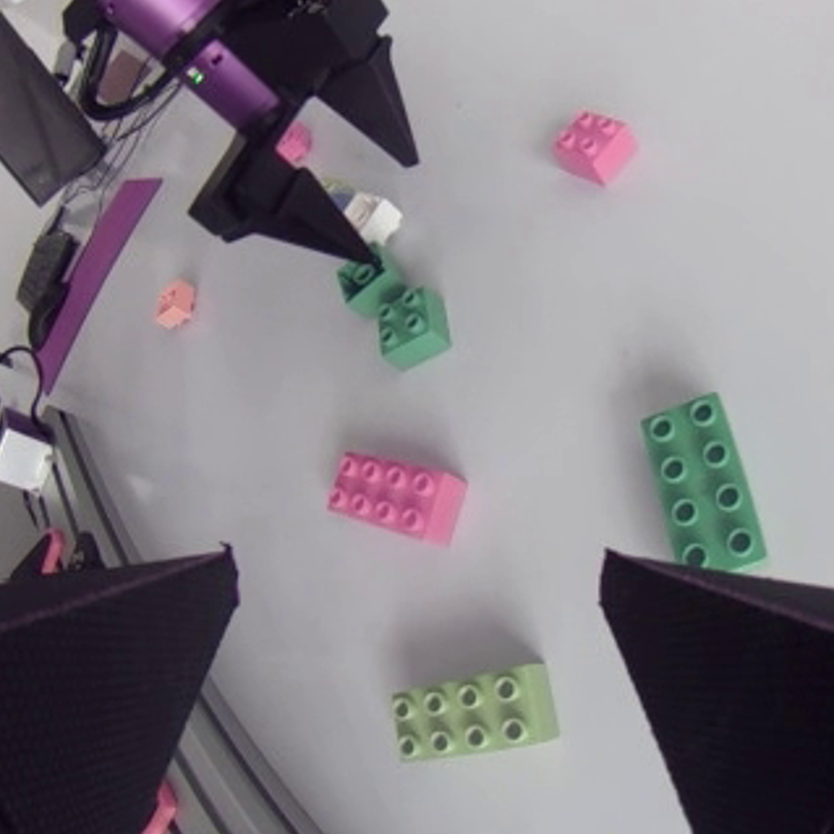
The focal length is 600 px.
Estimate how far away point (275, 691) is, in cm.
29.0
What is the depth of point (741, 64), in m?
0.252
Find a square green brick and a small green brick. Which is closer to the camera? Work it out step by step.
Square green brick: pixel (411, 315), depth ≈ 29.8 cm
Small green brick: pixel (482, 715), depth ≈ 20.1 cm
Depths: 20.1 < 29.8
Answer: small green brick
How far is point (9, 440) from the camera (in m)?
0.484
